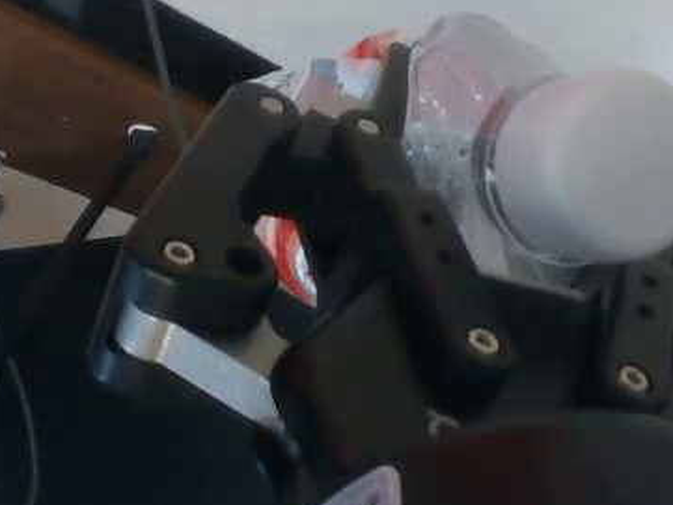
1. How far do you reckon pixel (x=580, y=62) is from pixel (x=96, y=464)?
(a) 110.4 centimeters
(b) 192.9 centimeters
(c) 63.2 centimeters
(a) 110.4 centimeters
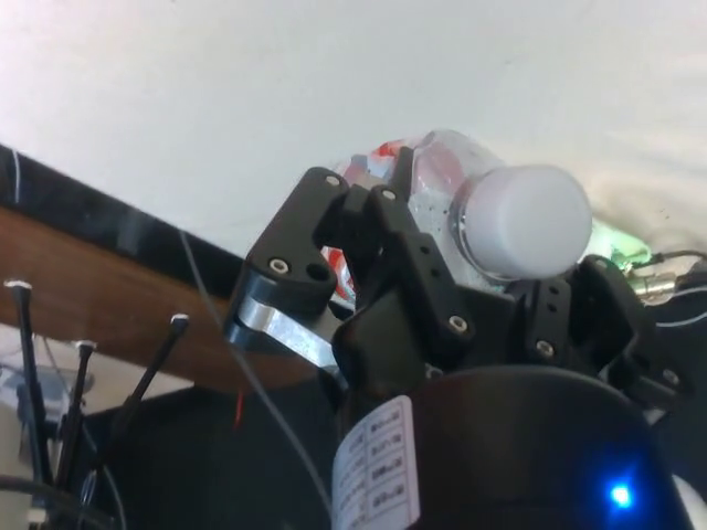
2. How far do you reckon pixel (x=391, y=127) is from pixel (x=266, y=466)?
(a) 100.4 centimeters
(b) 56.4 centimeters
(a) 100.4 centimeters
